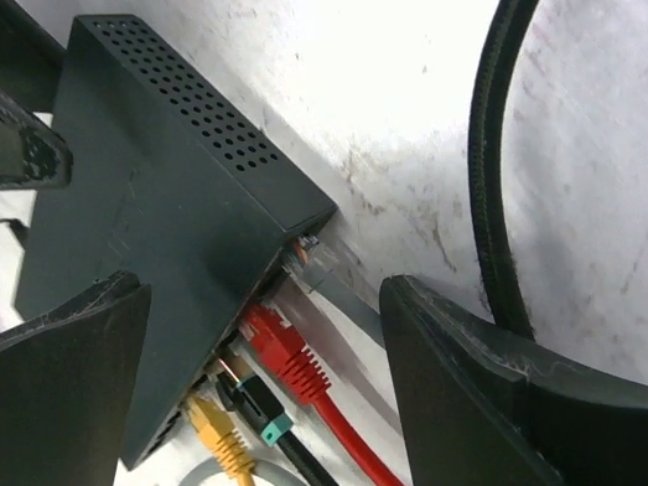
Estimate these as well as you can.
> how much left or right till im lined up with the red plug at (274, 339)
I need it in millimeters.
right: 4 millimetres
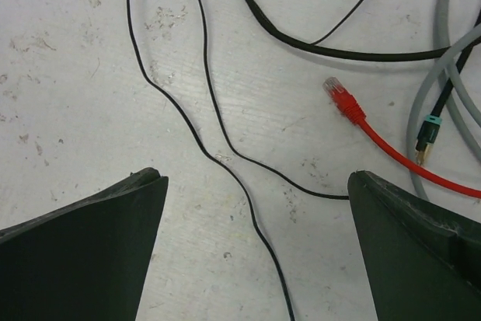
> how much left or right till im lined up with the red plug at (346, 102)
I need it in millimeters.
right: 69 millimetres
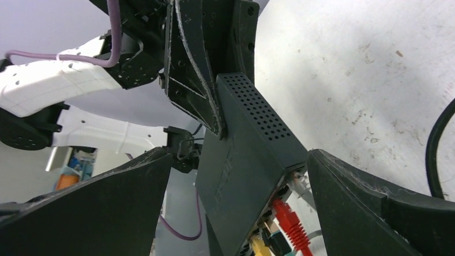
> how much left or right till im lined up with the red plug at (289, 222)
I need it in millimeters.
right: 33 millimetres
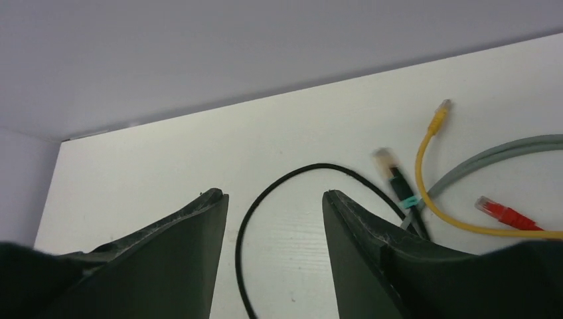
> how much left or right till im lined up with the red plug at (499, 212)
I need it in millimeters.
right: 200 millimetres
